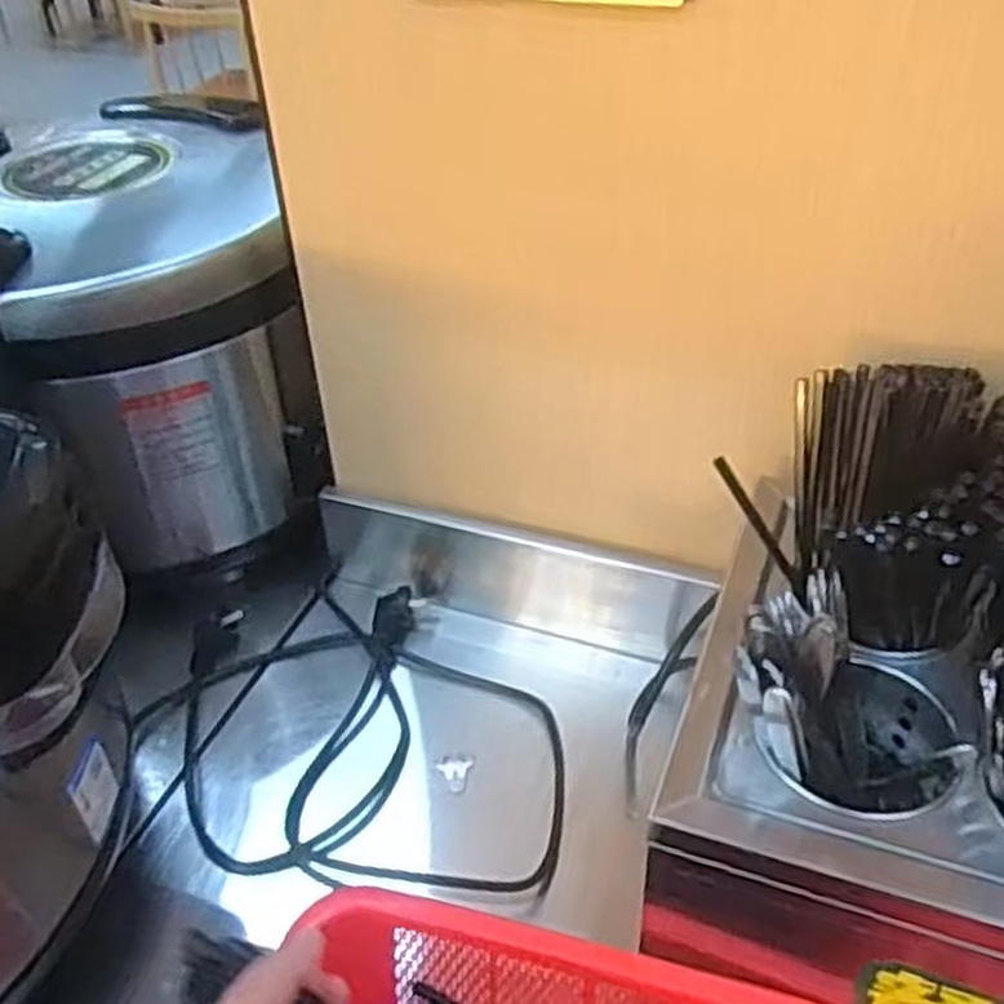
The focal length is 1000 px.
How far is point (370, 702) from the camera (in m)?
0.795
